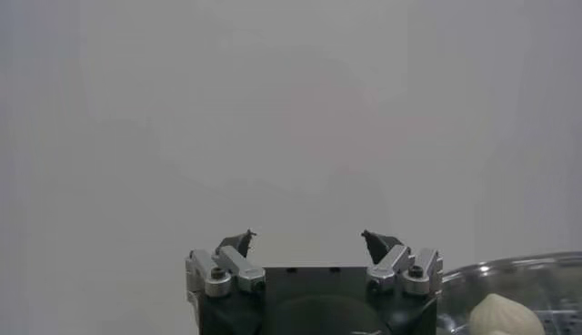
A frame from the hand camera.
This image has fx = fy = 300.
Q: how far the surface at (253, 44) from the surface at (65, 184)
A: 14.9 in.
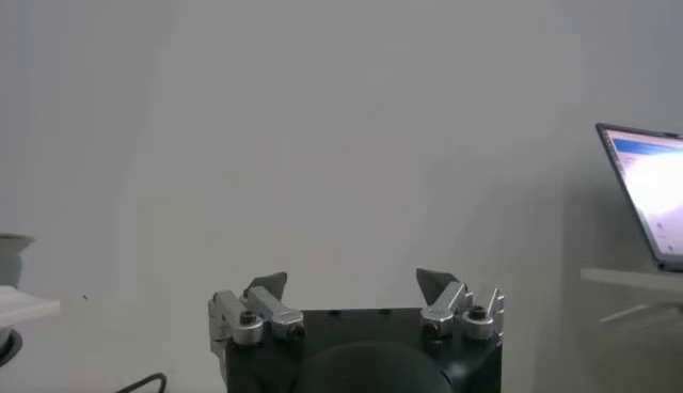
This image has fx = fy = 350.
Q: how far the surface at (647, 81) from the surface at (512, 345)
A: 25.1 in.
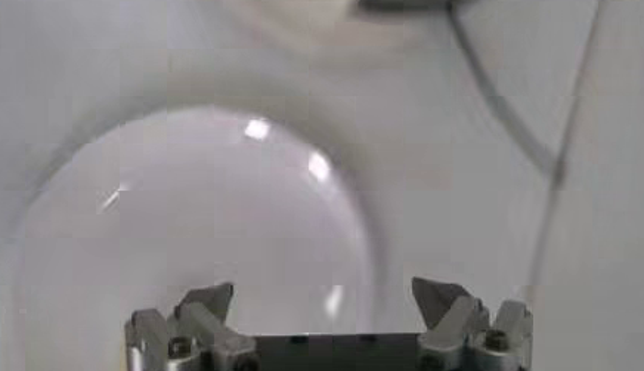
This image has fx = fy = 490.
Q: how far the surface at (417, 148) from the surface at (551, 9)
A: 9.4 in.
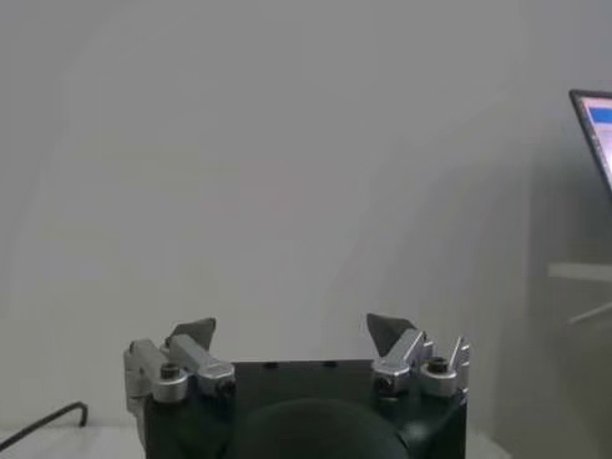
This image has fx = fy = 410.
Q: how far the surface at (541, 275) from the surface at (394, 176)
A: 11.5 in.
